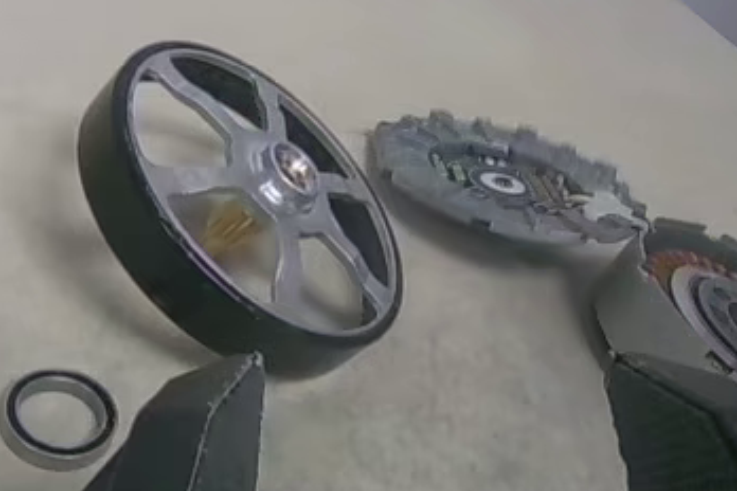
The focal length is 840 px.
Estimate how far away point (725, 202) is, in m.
0.409
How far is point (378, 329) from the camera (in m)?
0.187
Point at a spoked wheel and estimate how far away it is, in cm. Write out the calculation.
Pixel: (280, 187)
Opposite edges: (114, 78), (362, 345)
Size in the image = sqrt((362 - 114)**2 + (345 - 78)**2) = 364 px
True size ~ 7.6 cm
Distance from the camera = focal length * true size / size in the image = 840 * 7.6 / 364 = 17.5 cm
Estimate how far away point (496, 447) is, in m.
0.201
